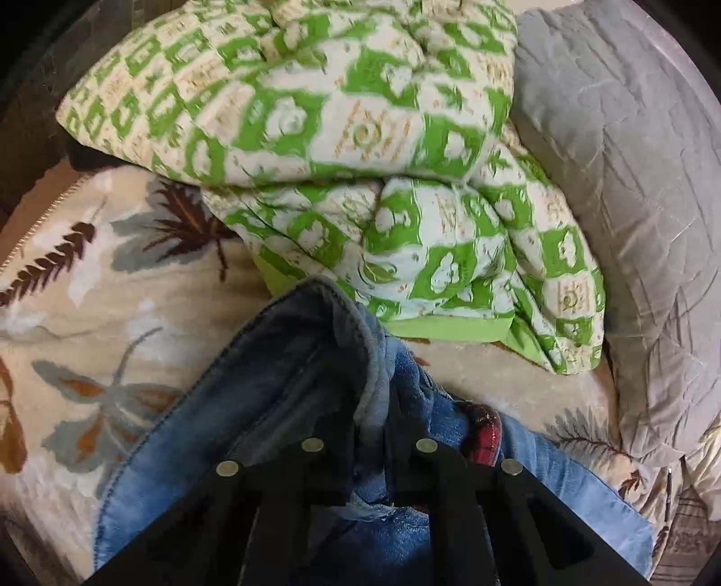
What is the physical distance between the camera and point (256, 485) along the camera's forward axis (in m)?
0.059

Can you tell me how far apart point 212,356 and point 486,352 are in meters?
0.188

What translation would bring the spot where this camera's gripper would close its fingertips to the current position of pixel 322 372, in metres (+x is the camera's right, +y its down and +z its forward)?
(-0.020, -0.011, -0.003)

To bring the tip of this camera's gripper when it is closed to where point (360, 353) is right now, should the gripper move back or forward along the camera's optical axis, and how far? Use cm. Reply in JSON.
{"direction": "back", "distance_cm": 2.0}

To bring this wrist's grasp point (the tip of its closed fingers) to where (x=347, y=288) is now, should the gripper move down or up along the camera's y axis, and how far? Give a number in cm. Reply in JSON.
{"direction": "up", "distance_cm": 5.3}

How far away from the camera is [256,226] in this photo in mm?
168

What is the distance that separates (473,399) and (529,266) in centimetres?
11.2

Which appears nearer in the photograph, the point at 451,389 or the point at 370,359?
the point at 370,359

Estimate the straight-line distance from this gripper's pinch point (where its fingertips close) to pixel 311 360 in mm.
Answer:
31

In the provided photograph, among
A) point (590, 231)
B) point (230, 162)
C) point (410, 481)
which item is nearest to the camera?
point (410, 481)

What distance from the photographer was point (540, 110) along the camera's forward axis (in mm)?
141

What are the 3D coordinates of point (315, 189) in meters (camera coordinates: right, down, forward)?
(-0.031, -0.081, 0.163)

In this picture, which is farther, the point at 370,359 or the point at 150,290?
the point at 150,290

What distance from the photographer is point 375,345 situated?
0.107 metres

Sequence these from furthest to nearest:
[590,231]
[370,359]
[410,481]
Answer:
[590,231] → [370,359] → [410,481]

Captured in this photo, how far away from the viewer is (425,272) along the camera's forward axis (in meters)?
0.162

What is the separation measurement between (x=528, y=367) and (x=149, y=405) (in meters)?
0.275

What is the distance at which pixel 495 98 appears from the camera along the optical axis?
0.411ft

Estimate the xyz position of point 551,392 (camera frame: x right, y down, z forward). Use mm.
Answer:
(165, 67, 198)

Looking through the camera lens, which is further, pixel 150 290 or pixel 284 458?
pixel 150 290

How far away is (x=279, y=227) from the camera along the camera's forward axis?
16.8 centimetres

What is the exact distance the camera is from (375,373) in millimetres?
100

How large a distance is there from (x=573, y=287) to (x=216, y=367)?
10.04 inches

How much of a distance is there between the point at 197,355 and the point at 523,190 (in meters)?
0.252

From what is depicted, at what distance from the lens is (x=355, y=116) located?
4.39 inches

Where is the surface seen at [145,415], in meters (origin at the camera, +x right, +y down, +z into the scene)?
(-0.127, 0.058, 0.116)

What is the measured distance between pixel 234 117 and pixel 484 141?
14.8cm
